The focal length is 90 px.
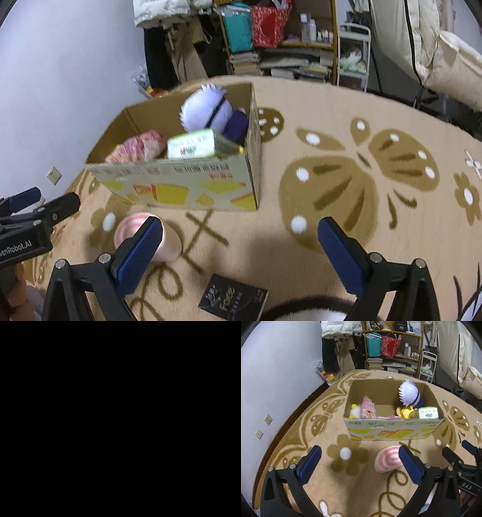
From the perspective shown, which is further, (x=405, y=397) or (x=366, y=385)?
(x=366, y=385)

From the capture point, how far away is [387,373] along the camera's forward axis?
20.36 inches

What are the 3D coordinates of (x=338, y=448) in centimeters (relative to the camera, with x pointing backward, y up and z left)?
(-25.1, -8.2, 6.3)

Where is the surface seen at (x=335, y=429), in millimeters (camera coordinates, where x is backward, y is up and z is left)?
(-291, -32, 78)

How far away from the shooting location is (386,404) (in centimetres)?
32.2

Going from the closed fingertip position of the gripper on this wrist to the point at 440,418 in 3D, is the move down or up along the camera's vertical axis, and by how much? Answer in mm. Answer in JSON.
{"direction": "up", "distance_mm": 36}

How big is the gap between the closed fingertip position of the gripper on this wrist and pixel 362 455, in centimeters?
12.0

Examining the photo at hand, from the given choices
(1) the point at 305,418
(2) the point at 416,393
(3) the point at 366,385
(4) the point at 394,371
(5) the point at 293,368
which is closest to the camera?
(2) the point at 416,393

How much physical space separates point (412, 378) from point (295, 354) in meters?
1.166

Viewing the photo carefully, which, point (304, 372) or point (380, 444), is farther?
point (304, 372)

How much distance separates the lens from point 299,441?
0.283 meters

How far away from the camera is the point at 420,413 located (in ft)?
0.544

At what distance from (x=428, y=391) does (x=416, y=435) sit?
0.144 meters

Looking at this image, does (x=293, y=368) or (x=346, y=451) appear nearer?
(x=346, y=451)

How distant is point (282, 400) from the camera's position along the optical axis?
2.454ft

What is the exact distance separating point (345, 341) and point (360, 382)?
38.58 inches

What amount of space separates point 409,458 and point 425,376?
140.3 centimetres

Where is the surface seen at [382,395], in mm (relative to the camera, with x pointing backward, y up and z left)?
(-293, 78, -72)

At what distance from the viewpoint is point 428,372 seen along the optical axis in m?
0.776

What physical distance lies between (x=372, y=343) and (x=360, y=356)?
0.963 ft

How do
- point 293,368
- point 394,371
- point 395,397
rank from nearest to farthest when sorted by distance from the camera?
point 395,397
point 293,368
point 394,371

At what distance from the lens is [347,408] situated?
0.666ft

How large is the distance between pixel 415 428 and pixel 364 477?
0.557ft

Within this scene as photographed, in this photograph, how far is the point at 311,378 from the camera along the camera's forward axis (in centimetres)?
100.9

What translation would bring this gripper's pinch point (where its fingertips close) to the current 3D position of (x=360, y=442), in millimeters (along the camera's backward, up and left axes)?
(-127, -31, -2)

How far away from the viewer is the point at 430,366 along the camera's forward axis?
756 mm

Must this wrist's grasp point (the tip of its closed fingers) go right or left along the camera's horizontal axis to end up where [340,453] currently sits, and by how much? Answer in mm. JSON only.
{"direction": "left", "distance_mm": 54}
